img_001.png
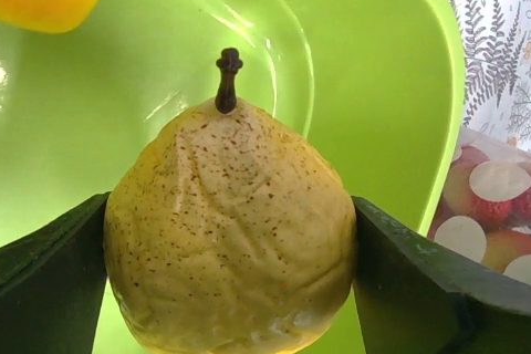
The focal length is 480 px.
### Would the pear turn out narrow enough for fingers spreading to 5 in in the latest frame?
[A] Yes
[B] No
[A]

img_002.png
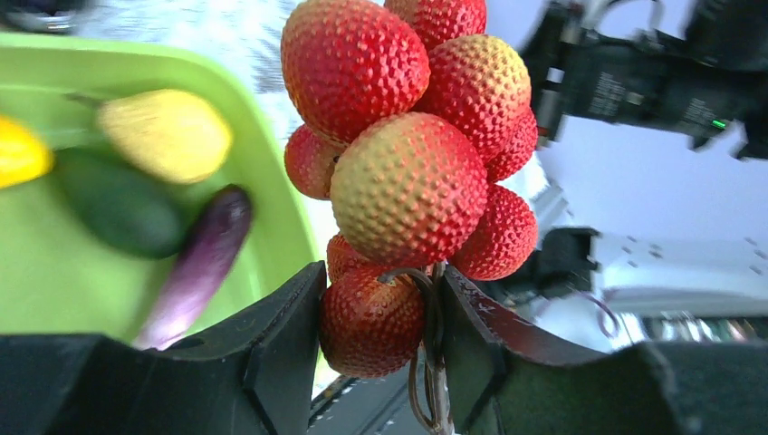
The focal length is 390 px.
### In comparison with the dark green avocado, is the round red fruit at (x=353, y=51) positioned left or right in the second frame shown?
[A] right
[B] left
[A]

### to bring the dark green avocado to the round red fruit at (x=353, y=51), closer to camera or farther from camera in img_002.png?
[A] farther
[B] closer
[B]

